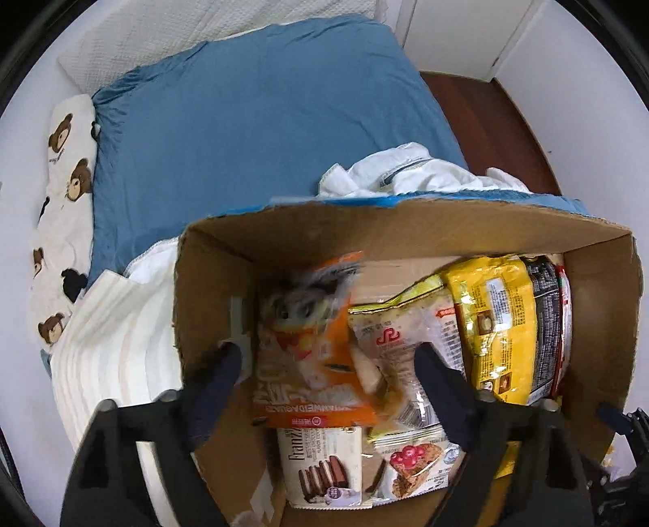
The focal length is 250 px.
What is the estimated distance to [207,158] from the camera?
1.909ft

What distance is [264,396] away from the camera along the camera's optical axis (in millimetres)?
156

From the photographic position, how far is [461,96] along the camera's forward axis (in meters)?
1.109

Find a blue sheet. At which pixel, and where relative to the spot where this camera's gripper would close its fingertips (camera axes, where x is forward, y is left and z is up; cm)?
[252,122], offset (45.8, 22.3, 47.5)

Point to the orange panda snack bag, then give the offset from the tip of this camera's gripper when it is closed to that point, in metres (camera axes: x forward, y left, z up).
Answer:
(308, 337), offset (0.031, 0.014, -0.005)

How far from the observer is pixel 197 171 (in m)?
0.579

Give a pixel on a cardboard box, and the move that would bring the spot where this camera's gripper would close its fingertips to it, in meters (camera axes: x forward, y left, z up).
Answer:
(406, 231), offset (-0.010, -0.038, 0.057)

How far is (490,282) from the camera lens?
16.1cm

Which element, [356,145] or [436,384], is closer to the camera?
[436,384]

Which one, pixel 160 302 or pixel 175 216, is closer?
pixel 160 302

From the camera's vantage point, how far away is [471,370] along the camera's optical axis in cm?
15.7

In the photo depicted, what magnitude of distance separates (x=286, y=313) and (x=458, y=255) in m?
0.138

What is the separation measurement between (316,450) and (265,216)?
0.160 metres

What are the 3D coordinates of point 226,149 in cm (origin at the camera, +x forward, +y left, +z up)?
(58.2, 28.7, 35.1)

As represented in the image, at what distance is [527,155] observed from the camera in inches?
42.84

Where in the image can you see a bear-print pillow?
(61,195)

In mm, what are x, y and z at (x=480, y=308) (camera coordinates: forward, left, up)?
(158, -109, -23)

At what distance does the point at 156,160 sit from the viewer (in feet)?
1.919

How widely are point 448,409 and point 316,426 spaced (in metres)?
0.102

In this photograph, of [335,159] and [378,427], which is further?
[335,159]

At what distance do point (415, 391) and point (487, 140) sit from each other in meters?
1.531
